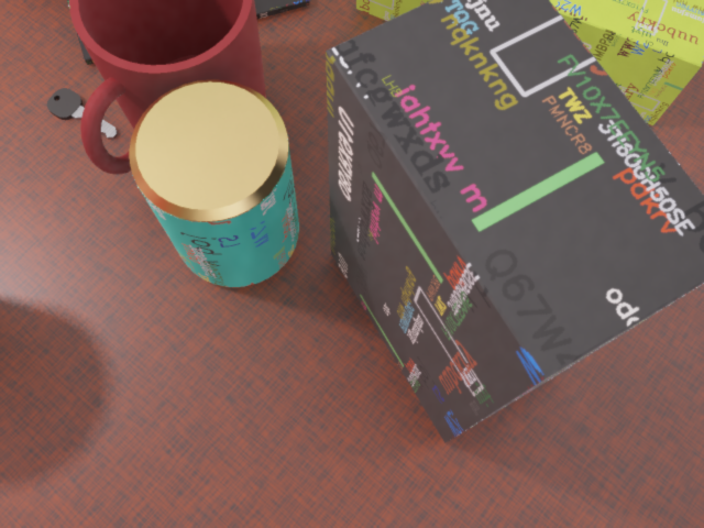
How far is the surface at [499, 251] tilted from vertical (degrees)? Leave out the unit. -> 90
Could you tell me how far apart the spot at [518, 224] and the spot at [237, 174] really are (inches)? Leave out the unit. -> 6.0
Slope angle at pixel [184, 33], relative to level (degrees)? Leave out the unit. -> 88
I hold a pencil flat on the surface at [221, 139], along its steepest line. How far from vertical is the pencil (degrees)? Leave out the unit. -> 90
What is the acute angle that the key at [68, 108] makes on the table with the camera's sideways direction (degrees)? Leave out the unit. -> 33
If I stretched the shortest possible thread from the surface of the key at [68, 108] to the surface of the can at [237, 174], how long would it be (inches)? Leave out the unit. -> 2.5
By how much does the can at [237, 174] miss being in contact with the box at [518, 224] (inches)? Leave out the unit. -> 0.8
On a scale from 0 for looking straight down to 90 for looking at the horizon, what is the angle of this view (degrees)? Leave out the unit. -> 19
